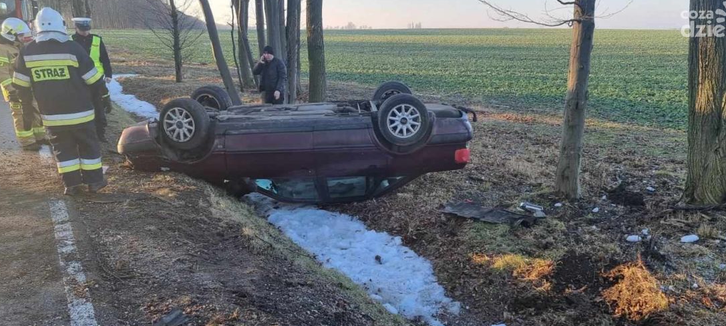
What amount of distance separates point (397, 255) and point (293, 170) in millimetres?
1510

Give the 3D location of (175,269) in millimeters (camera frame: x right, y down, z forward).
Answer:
(-1354, 771, 3531)

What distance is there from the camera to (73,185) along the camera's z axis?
4.87 meters

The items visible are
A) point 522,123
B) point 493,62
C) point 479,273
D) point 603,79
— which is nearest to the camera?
point 479,273

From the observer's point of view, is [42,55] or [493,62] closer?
[42,55]

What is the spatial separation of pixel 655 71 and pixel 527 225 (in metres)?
25.7

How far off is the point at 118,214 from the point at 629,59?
3603 cm

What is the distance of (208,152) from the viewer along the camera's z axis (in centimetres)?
546

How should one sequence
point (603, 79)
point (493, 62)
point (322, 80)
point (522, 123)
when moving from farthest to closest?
point (493, 62) > point (603, 79) > point (522, 123) > point (322, 80)

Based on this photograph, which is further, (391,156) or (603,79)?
(603,79)

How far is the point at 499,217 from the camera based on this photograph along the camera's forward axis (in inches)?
209

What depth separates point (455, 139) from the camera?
18.5ft

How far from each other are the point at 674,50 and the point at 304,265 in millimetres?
44853

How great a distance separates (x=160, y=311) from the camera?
292 cm

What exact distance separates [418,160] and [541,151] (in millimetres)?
4096

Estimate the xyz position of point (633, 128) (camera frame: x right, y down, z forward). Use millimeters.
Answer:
(6344, -811, 11915)

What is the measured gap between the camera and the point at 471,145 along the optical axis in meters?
9.01

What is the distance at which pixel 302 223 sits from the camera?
580cm

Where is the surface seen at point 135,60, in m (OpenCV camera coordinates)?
(-10.91, -4.92, 23.56)

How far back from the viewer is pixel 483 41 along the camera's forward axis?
53.9m

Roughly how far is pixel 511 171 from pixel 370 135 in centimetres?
266

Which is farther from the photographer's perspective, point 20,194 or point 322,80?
point 322,80

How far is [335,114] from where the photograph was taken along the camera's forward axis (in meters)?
5.64
